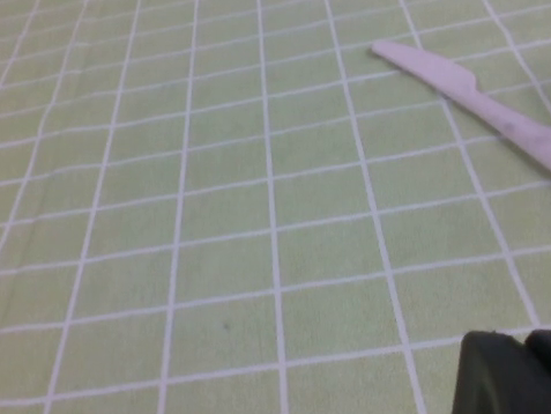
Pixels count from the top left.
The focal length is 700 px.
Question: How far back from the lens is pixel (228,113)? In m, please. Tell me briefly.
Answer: 0.402 m or so.

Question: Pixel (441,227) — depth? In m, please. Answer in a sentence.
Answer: I'd estimate 0.303 m.

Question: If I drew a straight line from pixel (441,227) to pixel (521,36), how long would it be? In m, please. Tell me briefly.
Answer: roughly 0.156 m

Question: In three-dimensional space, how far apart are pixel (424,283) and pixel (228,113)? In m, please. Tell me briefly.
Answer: 0.170 m or so.

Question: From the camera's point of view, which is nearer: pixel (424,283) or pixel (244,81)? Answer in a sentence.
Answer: Pixel (424,283) is closest.

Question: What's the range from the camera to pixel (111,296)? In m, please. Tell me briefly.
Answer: 0.310 m, roughly.

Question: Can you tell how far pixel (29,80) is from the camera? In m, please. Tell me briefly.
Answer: 0.483 m from the camera.

